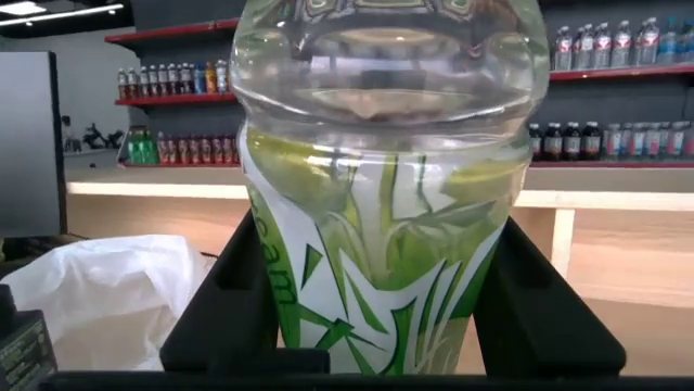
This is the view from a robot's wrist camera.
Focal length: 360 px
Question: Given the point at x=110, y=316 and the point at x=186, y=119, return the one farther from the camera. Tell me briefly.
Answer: Probably the point at x=186, y=119.

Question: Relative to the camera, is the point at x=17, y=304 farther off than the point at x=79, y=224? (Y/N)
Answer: N

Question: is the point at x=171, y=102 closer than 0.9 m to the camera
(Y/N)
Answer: N

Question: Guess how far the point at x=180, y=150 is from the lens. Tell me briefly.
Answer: That's 2.045 m.

